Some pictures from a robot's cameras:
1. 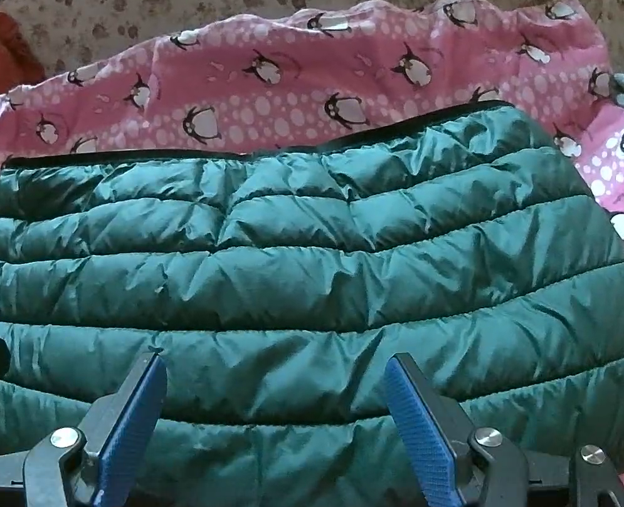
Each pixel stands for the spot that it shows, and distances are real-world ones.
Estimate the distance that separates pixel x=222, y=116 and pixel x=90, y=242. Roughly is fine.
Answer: 33 cm
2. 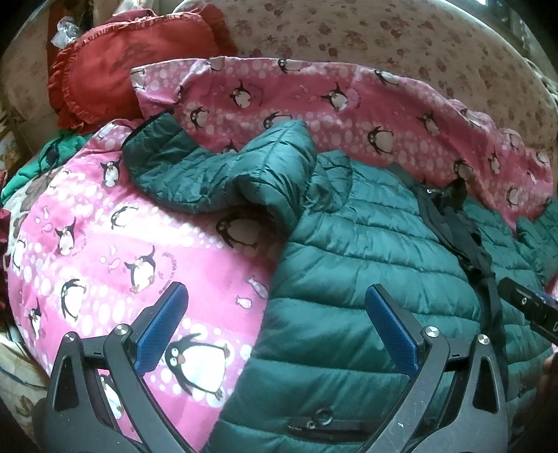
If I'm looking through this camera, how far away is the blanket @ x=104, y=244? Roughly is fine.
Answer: 22 cm
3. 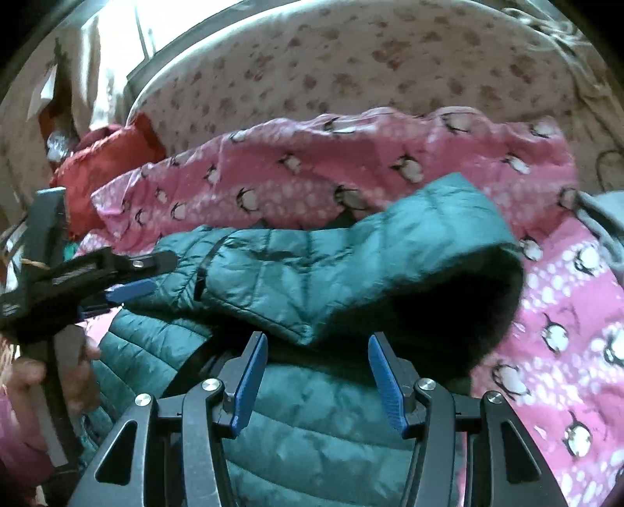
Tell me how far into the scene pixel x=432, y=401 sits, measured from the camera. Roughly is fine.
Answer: 6 cm
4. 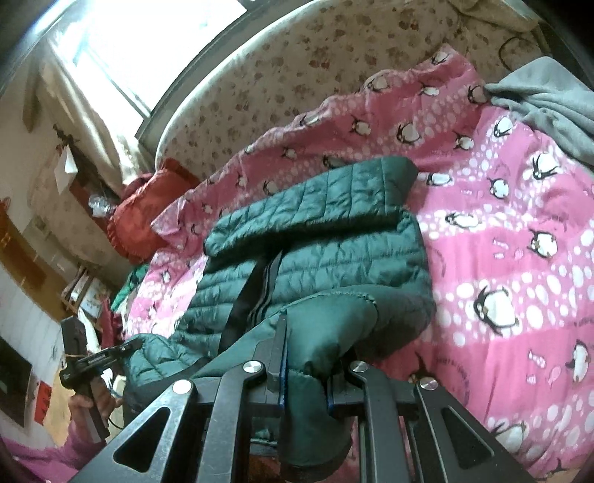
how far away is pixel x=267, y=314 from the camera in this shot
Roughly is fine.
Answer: 29 cm
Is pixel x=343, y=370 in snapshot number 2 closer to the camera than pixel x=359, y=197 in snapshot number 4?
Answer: yes
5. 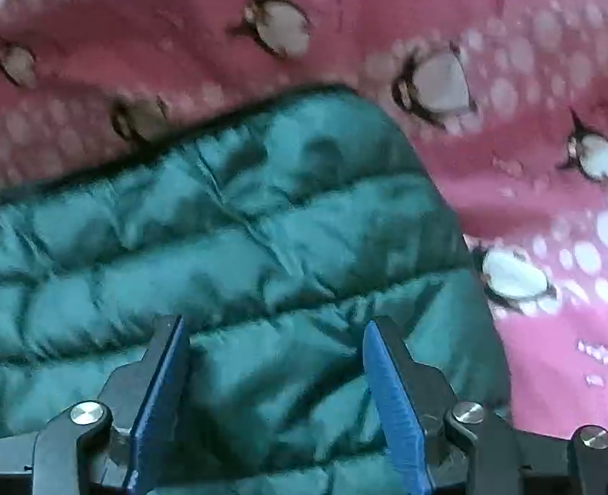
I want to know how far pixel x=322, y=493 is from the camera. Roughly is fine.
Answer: 10 cm
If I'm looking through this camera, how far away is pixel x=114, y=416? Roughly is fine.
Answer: 7 cm
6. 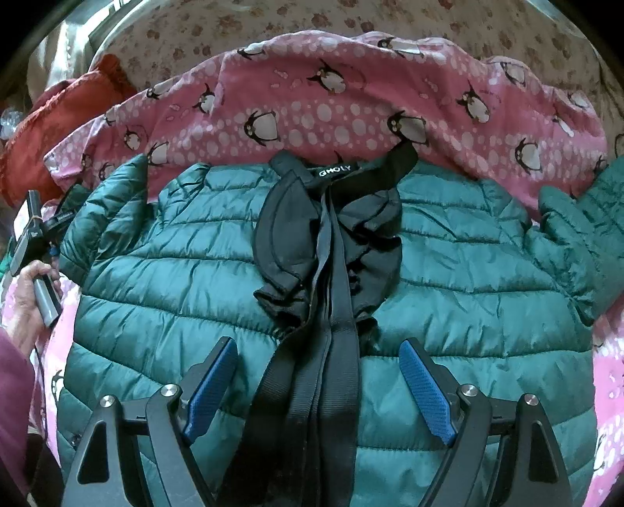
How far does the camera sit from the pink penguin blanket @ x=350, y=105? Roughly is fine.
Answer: 24 cm
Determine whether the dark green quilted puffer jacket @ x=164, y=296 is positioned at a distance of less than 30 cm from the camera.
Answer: yes
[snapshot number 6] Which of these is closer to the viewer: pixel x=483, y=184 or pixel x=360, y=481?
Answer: pixel x=360, y=481
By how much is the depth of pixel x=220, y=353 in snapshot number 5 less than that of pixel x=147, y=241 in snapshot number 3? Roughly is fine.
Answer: 40 cm
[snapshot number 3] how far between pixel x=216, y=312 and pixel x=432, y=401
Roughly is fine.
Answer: 22 cm
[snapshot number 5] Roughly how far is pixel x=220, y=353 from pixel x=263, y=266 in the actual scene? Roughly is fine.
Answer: 3 cm
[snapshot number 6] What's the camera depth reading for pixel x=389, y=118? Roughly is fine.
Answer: 24 cm
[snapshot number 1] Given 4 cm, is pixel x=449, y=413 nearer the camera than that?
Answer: no
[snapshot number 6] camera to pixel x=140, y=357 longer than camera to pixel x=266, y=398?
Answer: yes
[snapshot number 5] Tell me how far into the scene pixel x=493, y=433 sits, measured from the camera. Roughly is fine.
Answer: 7 cm
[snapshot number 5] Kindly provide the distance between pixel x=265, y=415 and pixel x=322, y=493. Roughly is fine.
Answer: 3 cm
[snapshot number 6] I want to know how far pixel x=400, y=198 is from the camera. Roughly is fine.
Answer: 21 cm
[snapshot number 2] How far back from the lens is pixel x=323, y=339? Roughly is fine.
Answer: 12 cm
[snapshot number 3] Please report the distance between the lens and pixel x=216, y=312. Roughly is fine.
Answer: 23 cm
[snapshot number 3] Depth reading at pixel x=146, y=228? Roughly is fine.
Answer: 52 cm
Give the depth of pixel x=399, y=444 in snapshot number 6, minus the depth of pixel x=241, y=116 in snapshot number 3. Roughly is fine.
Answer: -30 cm
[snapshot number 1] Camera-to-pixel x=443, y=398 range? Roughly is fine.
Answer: 9 cm
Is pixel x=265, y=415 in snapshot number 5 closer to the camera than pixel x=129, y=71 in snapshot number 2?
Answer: yes
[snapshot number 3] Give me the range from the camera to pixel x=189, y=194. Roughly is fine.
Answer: 46 cm
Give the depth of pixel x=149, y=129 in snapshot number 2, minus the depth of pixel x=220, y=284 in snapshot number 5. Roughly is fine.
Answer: 15 cm
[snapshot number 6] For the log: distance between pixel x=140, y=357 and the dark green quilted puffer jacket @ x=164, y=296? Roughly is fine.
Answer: 5 cm
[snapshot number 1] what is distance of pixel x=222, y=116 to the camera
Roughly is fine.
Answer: 48 cm
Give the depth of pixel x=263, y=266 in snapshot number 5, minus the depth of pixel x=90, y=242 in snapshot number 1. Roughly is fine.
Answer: -6 cm
